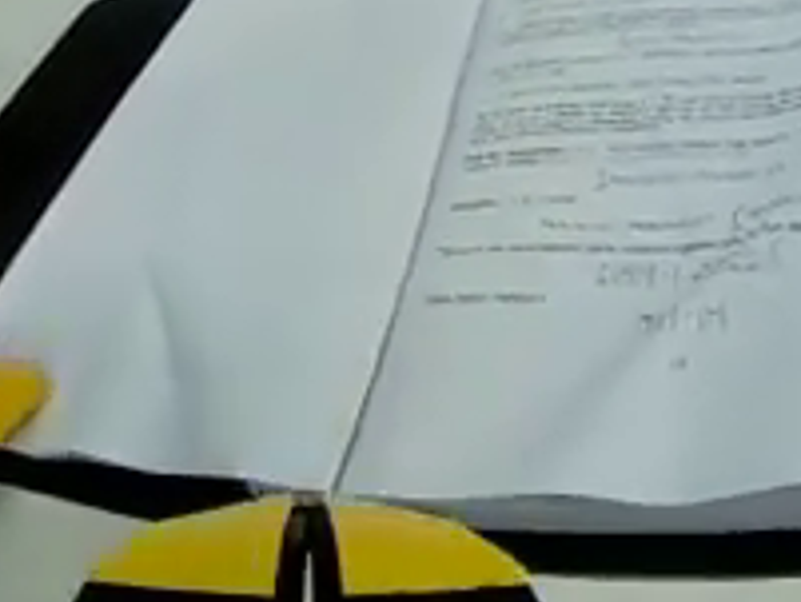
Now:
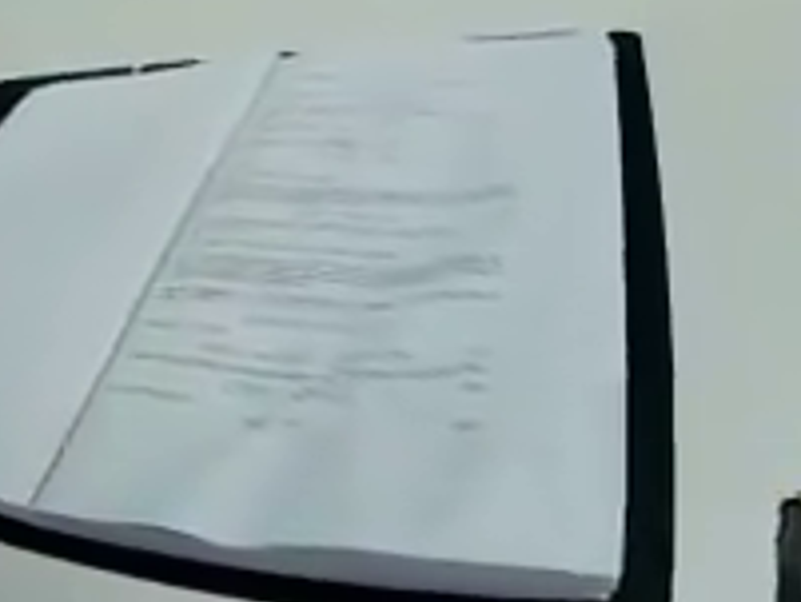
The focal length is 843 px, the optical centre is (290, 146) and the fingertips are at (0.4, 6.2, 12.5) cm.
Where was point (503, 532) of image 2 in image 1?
out of view
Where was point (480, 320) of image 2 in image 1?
out of view
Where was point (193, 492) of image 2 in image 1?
[592, 430]
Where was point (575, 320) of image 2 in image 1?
out of view
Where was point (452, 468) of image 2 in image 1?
out of view
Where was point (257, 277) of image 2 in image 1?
[595, 126]
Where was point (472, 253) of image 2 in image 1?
out of view
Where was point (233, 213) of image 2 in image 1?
[534, 55]
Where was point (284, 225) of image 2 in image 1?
[609, 59]
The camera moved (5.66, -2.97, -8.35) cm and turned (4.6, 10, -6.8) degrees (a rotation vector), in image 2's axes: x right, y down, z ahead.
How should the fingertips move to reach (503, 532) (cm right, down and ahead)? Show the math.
Match in image 1: out of view, so can't triangulate
Estimated depth ≈ 20.7 cm
Right of the camera ≈ 5.8 cm
Down from the camera ≈ 10.5 cm
Offset = (right, down, depth) − fingertips = (5.8, 10.5, 20.7) − (0.4, 6.2, 12.5) = (5.4, 4.3, 8.2) cm
Would the fingertips close on that exact spot? no
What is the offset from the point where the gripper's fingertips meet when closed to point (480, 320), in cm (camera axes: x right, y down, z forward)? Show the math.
Match in image 1: out of view, so can't triangulate
Estimated depth ≈ 27.5 cm
Right of the camera ≈ 6.4 cm
Down from the camera ≈ 5.9 cm
Offset = (right, down, depth) − fingertips = (6.4, 5.9, 27.5) − (0.4, 6.2, 12.5) = (6.0, -0.3, 15.0) cm
Would the fingertips close on that exact spot? no
